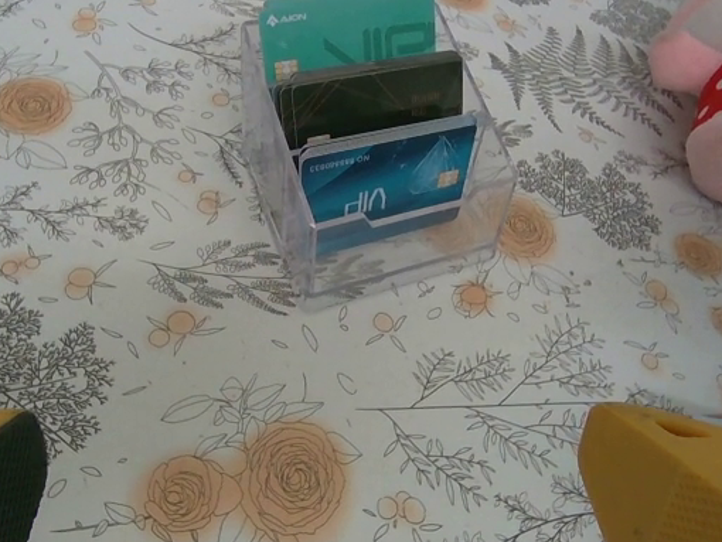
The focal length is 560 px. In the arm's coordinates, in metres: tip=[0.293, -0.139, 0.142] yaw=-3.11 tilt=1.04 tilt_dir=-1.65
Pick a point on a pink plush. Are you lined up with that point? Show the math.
Pink plush: pixel (718, 72)
Spot straight below the gripper: (247, 520)
Offset right in the image: about 0.261 m
Offset up in the image: about 0.233 m
Image right, in the arm's axes = (cos(yaw), sin(yaw)) = (cos(-3.11), sin(-3.11)) = (-1.000, -0.032)
Image up, in the arm's axes = (-sin(yaw), cos(yaw)) = (0.032, -1.000)
Move = offset right * image right + offset up * image up = 0.261 * (-1.000, -0.032) + 0.233 * (0.032, -1.000) = (-0.254, -0.241) m
New position = tip + move = (0.293, -0.139) + (-0.254, -0.241) = (0.039, -0.380) m
Distance to move = sqrt((-0.254)^2 + (-0.241)^2) = 0.350 m
Lined up (within 0.02 m)? 0.350 >= 0.02, so no
